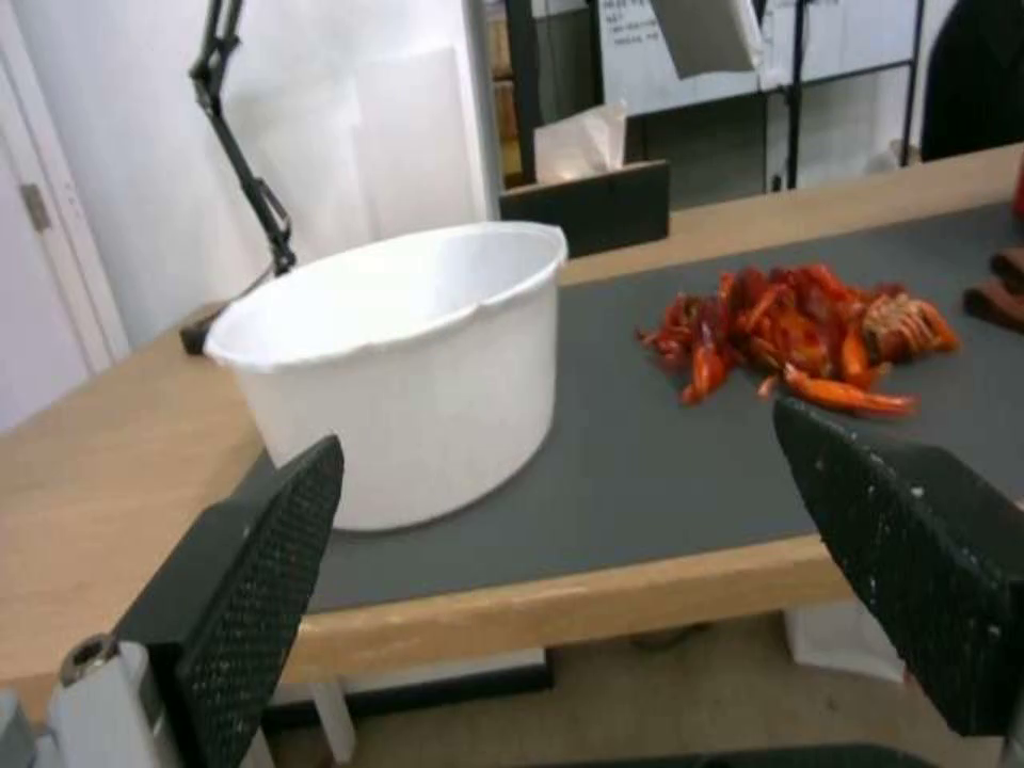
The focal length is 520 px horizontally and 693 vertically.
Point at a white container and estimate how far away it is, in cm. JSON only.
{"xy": [385, 353], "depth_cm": 28.8}
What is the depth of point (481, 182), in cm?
86.7
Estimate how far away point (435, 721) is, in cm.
103.4
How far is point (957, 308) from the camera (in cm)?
43.9
